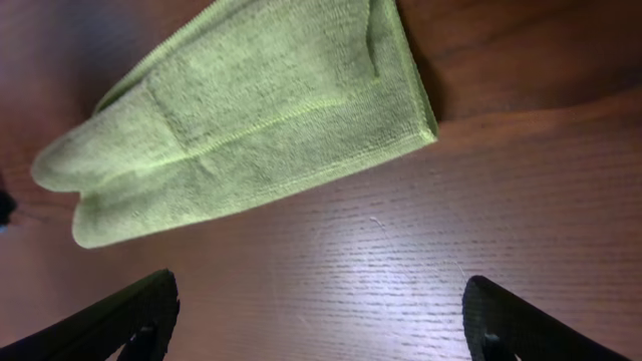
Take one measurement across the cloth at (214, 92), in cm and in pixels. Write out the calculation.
Physical span ~ 12.6 cm
Endpoints: (190, 23), (254, 205)
Span in pixels = sqrt((254 - 190)**2 + (205 - 23)**2) = 193 px
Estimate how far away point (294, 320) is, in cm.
22.9
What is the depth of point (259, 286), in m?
0.237
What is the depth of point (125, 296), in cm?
7.5
